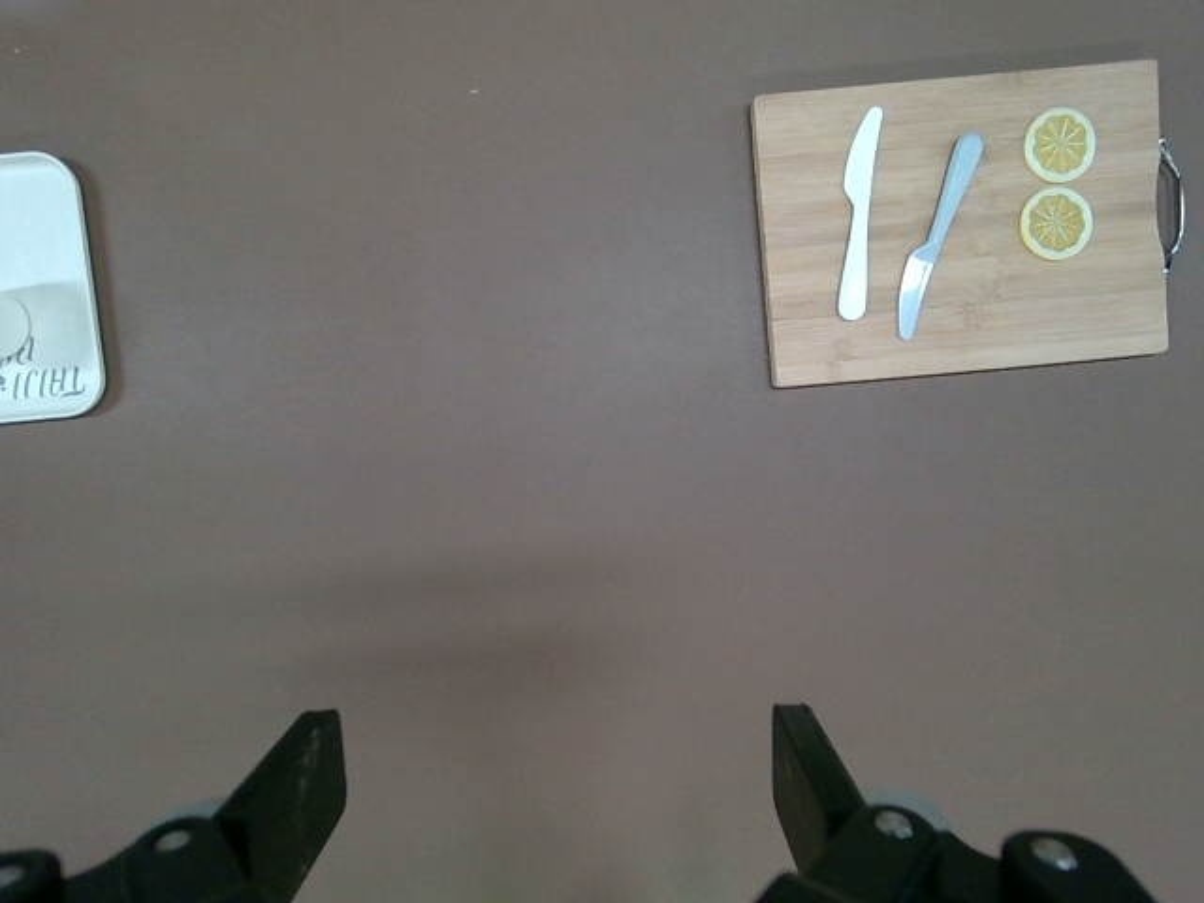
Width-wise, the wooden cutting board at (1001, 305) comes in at 32 cm.
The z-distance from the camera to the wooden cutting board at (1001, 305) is 60 cm.
